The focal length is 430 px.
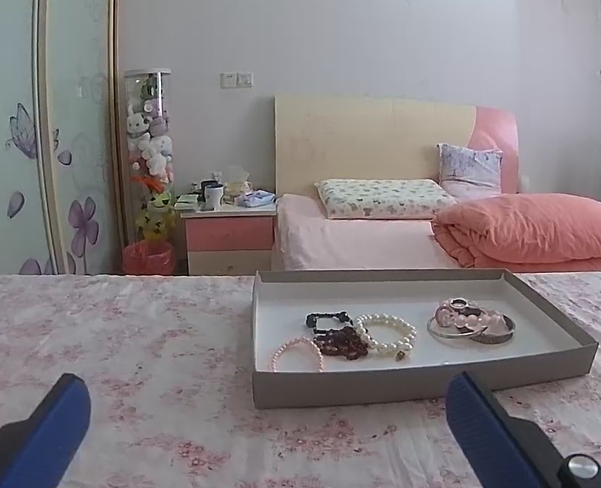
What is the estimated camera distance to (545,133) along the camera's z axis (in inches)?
97.76

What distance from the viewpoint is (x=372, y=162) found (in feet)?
7.67

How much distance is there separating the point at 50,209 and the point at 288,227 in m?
0.99

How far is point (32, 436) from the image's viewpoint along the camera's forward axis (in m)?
0.07

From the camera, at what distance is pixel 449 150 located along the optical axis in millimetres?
2267

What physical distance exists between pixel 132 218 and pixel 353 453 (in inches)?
83.76

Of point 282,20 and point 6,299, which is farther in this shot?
point 282,20

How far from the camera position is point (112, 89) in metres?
2.10

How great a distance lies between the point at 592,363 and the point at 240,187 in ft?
6.67

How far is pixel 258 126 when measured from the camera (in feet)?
7.55

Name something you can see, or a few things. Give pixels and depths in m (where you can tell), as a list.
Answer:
- nightstand (229, 240): 2.097 m
- dark bead bracelet (345, 343)
- pink bead bracelet (298, 356)
- orange quilt (532, 229): 1.266 m
- shallow grey tray (412, 387): 0.319 m
- white pearl bracelet (388, 335)

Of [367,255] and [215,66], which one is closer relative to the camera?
[367,255]

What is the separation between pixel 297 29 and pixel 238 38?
32.2 cm

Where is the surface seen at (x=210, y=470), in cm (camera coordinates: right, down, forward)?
(-5.7, 14.7, 25.0)

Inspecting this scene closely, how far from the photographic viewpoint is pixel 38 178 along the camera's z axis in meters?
1.37

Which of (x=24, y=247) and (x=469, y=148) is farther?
(x=469, y=148)

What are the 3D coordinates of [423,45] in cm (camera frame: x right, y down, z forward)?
(72.6, -115.1, 225.6)

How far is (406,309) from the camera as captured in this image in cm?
48.1
